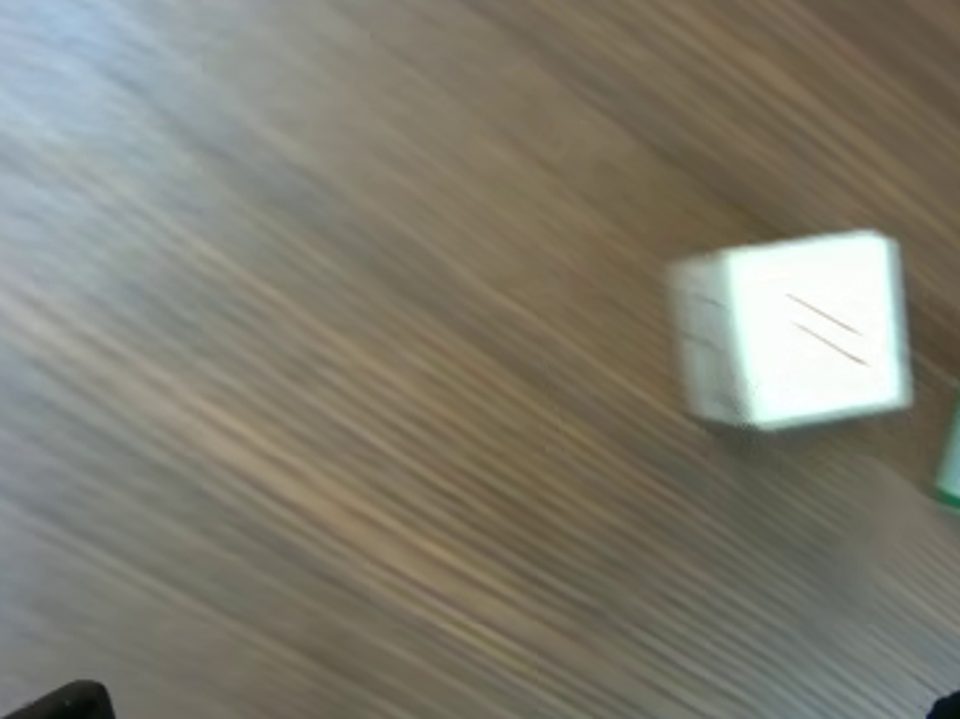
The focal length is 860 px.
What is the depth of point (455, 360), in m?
0.166
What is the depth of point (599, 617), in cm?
17.6
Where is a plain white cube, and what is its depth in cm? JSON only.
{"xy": [790, 305], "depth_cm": 14.6}
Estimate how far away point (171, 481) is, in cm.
15.8
